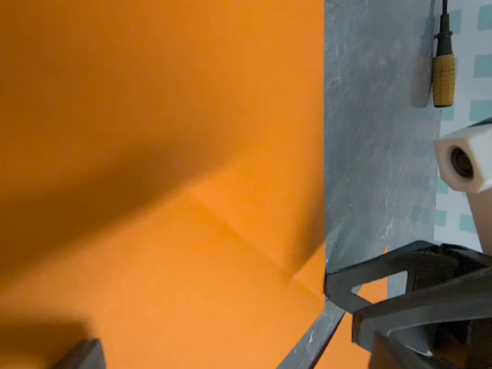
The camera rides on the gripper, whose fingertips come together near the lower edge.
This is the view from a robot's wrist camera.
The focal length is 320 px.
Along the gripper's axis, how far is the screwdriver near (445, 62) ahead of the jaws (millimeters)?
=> approx. 323 mm
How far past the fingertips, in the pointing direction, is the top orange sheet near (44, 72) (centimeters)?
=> approx. 2.0 cm
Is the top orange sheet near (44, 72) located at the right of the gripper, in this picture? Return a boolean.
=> false
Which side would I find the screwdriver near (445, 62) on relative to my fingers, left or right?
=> right
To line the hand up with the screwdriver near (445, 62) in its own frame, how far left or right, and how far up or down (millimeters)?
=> right: 245 mm, up: 33 mm
